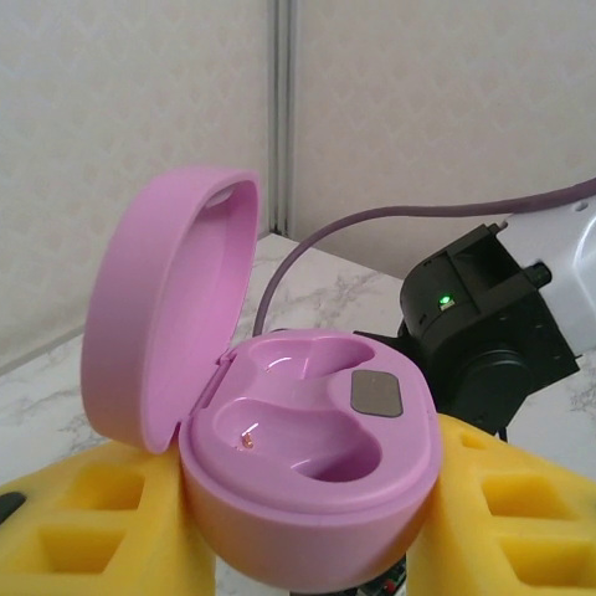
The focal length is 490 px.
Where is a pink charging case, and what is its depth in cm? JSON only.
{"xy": [304, 431], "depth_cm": 8.3}
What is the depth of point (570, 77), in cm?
61.4
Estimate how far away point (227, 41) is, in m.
0.725
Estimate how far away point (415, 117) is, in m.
0.750
